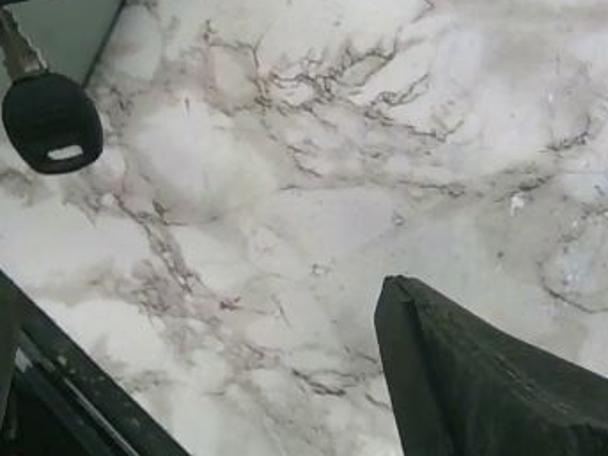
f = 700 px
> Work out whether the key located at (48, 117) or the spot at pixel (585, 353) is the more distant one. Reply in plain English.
Between the key located at (48, 117) and the spot at pixel (585, 353), the greater distance from the camera belongs to the spot at pixel (585, 353).
